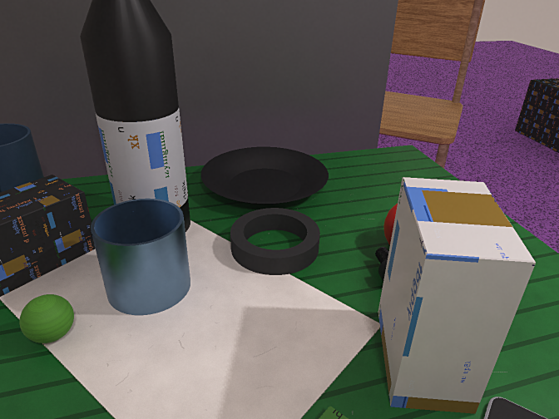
Straight-line distance, the box at (x=448, y=293) to the mug at (x=145, y=264): 26.5 centimetres.
Out of the box at (x=448, y=293) and the mug at (x=145, y=264), closest to the camera is the box.
Of the point at (x=137, y=184) and the point at (x=405, y=337), the camera is farther from the point at (x=137, y=184).
Of the plate at (x=264, y=175) and the point at (x=521, y=380), nearest the camera position is the point at (x=521, y=380).
The point at (x=400, y=203) appears at a camera distance of 37.0 centimetres.
Seen from the camera, the point at (x=24, y=150) lies at a depth of 57.1 centimetres.
The estimated depth of the point at (x=72, y=316) from the camera is 40.8 centimetres.
Relative to the camera, the point at (x=16, y=284) sits at a depth of 46.8 centimetres.
